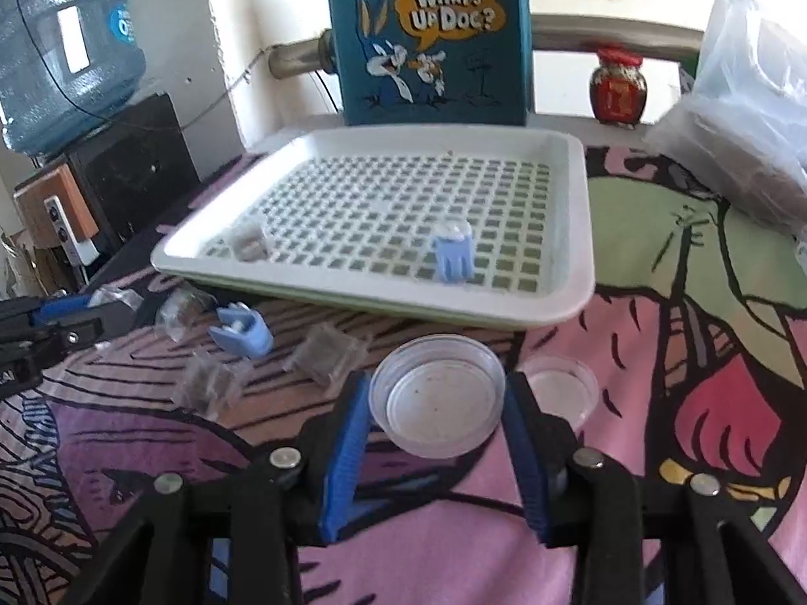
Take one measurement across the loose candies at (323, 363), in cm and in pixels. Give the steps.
True size ≈ 3.0 cm
Edges: (313, 381), (343, 332)
Apparent size = √((343 - 313)² + (381 - 332)²) = 57 px
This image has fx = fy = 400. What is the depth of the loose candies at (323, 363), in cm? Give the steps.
Distance = focal length × true size / apparent size = 400 × 3.0 / 57 = 21.1 cm
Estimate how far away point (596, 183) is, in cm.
34.3
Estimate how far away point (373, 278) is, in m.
0.206
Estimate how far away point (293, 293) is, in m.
0.215
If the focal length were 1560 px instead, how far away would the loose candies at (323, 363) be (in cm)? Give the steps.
Distance = focal length × true size / apparent size = 1560 × 3.0 / 57 = 82.1 cm
